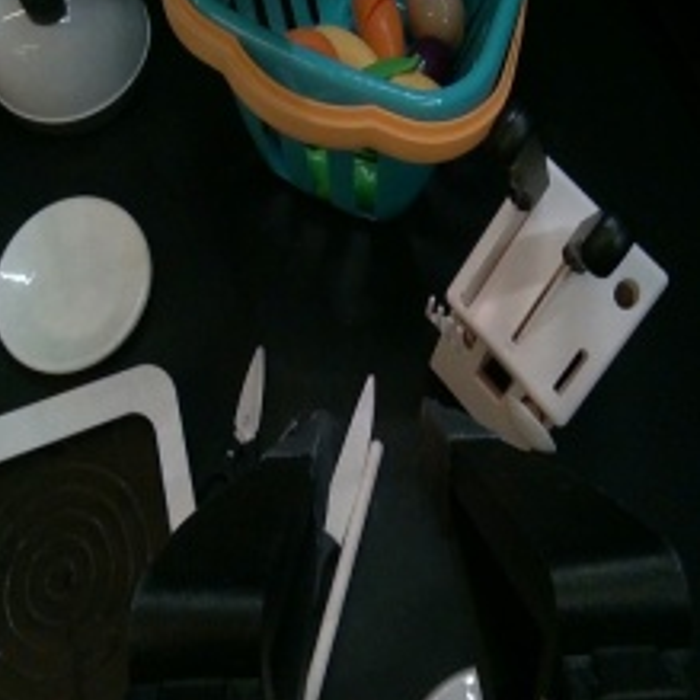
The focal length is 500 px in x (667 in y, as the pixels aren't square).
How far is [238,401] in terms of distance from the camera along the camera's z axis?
0.327 meters

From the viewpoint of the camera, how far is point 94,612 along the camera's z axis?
0.276m

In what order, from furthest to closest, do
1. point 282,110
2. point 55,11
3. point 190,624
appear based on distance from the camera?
point 55,11 > point 282,110 > point 190,624

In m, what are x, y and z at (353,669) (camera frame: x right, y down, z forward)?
(0.002, 0.134, 0.276)

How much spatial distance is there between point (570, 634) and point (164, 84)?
0.439 metres

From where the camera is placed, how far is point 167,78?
420 millimetres

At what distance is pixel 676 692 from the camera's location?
0.221 feet

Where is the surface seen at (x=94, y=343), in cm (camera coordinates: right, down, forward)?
(-16.8, -0.3, 33.0)

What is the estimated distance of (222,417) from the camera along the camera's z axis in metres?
0.322

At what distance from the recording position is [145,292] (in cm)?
34.4

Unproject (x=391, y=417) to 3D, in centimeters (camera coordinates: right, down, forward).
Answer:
(2.7, 3.3, 32.9)

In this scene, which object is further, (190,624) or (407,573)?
(407,573)

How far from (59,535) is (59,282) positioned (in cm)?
13.1

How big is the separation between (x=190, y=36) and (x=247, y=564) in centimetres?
25.3

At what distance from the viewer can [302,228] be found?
1.236 ft

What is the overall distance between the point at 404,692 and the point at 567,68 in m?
0.410

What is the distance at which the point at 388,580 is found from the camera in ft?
0.962

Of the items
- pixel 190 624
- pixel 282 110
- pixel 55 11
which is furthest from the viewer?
pixel 55 11

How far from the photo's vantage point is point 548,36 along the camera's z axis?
46.4cm

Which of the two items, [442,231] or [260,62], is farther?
[442,231]

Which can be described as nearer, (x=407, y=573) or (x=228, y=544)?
(x=228, y=544)

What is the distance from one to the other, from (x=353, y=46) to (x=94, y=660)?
0.333 meters

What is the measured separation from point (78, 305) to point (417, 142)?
0.241 m
